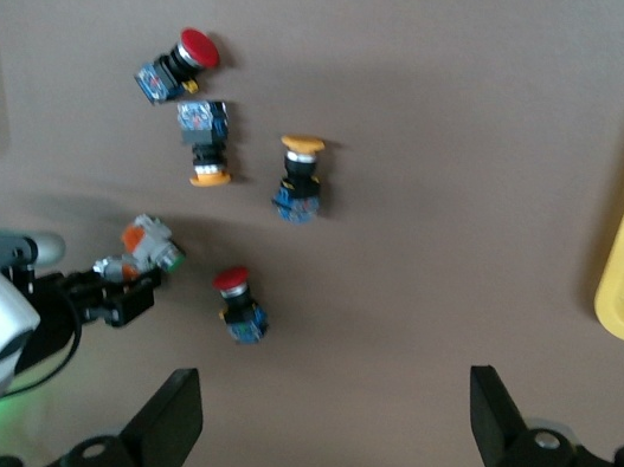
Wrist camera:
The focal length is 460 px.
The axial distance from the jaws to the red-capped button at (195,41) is 27 centimeters.
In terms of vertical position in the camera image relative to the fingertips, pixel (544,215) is further up.
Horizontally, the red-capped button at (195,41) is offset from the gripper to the left.
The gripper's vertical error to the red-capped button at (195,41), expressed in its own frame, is 18 centimeters up.
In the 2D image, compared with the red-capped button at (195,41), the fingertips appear lower.
